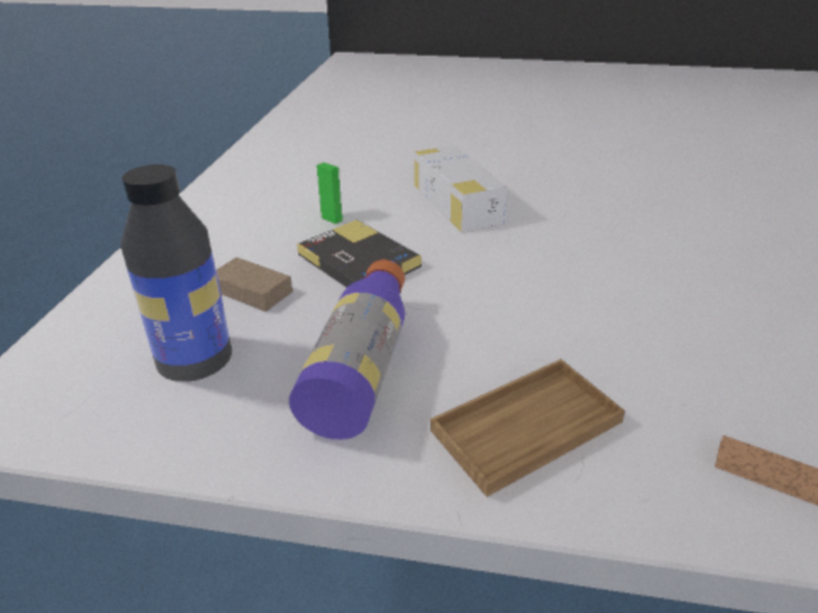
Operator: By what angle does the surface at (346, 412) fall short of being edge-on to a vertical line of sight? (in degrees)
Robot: 0
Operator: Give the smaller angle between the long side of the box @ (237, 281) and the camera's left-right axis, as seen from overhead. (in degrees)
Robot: 31
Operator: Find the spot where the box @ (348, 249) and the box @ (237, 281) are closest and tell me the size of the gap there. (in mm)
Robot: 35
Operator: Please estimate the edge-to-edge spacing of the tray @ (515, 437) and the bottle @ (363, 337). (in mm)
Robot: 34
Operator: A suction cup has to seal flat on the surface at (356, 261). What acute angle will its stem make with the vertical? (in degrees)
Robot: 0
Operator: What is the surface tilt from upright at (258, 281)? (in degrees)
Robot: 89
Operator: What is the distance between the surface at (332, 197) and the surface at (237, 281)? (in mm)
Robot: 140
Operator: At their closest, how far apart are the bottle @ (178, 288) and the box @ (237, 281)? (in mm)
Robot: 39
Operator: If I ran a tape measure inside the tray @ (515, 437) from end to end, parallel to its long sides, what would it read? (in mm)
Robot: 101
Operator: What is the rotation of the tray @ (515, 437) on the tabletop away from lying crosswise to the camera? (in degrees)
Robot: 31
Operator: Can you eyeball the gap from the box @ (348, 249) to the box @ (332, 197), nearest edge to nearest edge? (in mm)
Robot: 24
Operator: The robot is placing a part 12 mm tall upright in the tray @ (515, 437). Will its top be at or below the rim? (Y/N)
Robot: N
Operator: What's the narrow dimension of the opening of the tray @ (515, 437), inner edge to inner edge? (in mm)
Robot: 53
